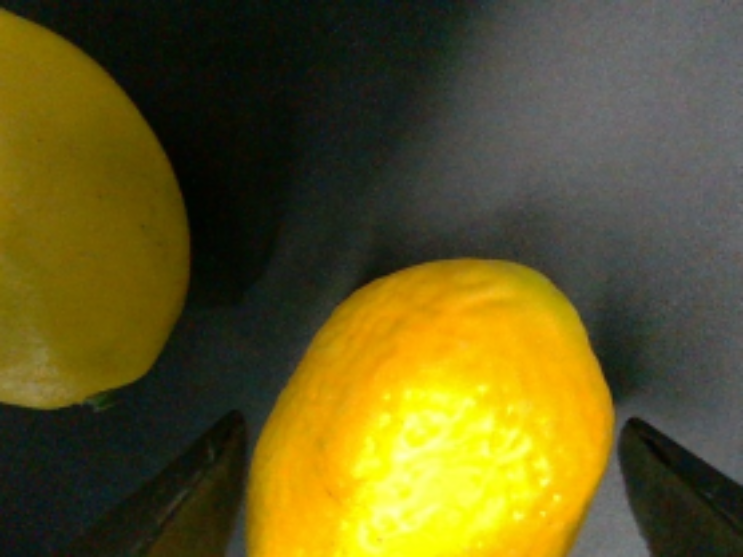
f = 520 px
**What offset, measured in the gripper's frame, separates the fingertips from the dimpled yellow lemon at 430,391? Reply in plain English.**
0.3 cm to the left, 2.7 cm up and 2.1 cm back, relative to the hand.

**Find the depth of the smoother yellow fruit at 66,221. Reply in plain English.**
8.2 cm or so.

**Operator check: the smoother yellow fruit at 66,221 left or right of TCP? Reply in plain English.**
Left, that's it.

